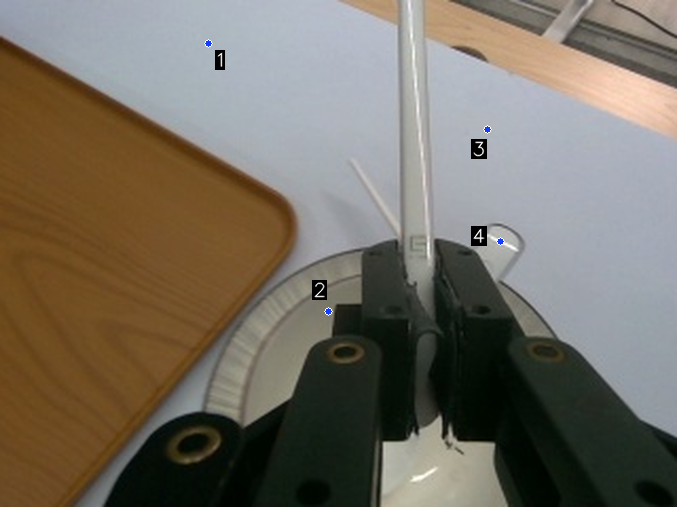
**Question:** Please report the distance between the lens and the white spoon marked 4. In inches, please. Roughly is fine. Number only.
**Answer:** 7

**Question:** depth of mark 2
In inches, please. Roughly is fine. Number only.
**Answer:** 8

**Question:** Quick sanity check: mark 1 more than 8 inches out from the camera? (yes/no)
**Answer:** yes

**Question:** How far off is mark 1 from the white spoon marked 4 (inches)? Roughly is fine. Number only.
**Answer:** 13

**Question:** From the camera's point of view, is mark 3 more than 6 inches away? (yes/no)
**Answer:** yes

